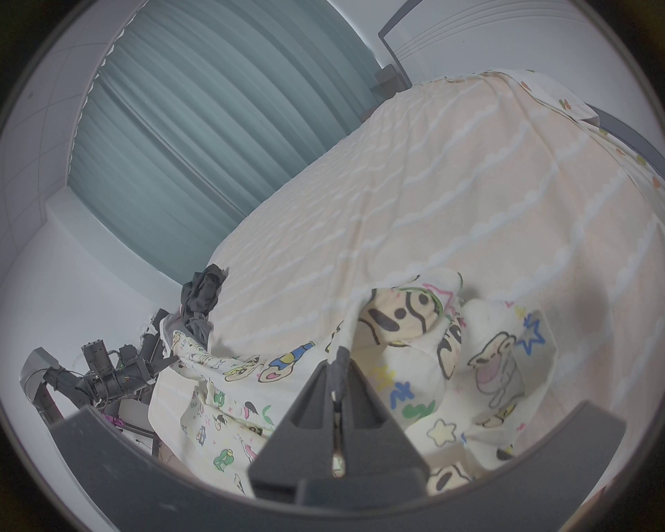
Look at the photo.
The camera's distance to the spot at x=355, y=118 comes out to 3.9 feet.
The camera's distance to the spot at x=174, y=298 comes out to 6.6 feet.
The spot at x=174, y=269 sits 6.3 feet from the camera.
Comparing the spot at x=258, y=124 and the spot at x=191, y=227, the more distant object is the spot at x=191, y=227.
